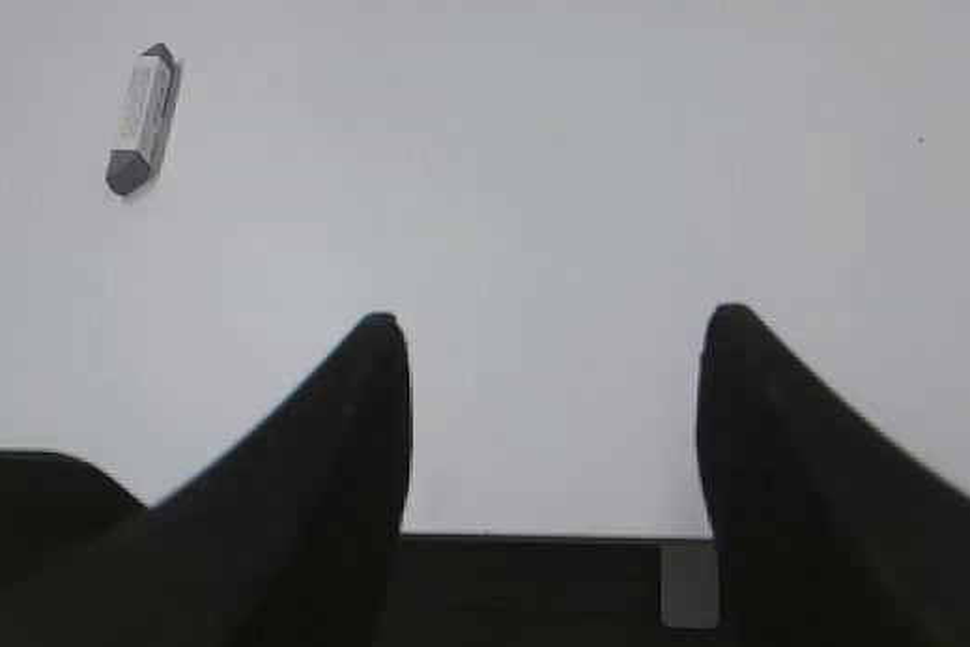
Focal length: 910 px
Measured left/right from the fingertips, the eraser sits 15.8 centimeters left.
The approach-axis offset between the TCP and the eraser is 23.2 centimeters.
